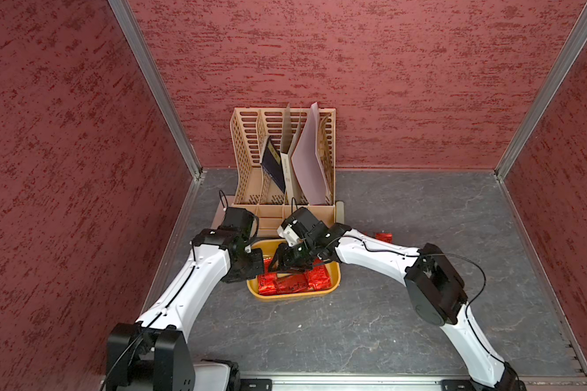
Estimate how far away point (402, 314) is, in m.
0.884
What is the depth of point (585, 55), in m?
0.865
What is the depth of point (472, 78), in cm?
97.6
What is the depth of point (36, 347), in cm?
60.3
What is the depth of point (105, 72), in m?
0.779
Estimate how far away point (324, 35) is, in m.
0.870
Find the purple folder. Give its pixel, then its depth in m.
(307, 160), 0.965 m
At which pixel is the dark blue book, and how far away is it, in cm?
(271, 160), 101.5 cm
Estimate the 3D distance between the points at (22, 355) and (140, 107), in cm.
64.7
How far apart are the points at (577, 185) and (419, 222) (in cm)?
45.2
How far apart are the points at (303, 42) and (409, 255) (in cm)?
65.4
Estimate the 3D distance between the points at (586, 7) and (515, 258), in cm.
70.5
